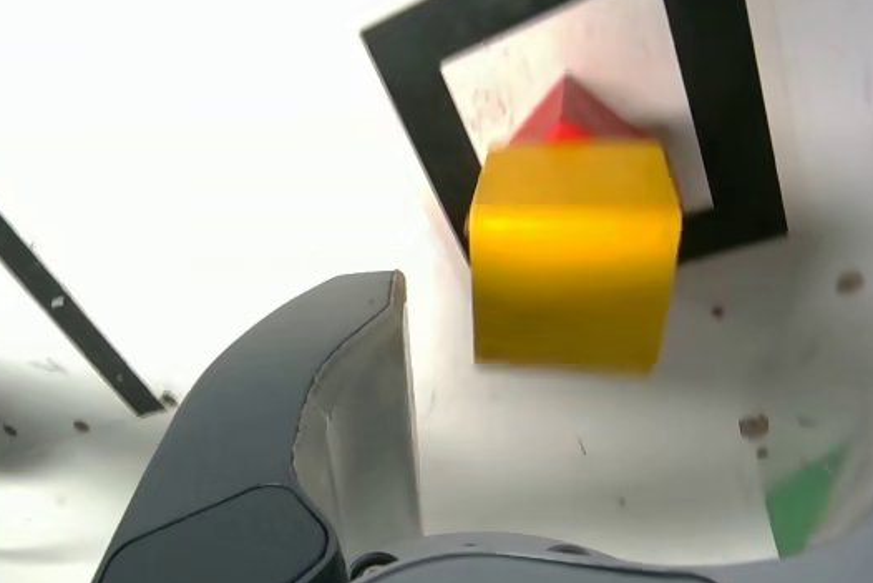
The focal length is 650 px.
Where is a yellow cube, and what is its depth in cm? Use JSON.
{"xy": [575, 271], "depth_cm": 12.8}
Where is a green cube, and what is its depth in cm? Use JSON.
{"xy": [802, 495], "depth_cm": 25.2}
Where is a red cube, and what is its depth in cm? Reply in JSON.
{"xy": [566, 115], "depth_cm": 16.0}
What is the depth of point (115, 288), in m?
0.271
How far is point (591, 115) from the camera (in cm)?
17.0
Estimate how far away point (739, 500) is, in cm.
26.7
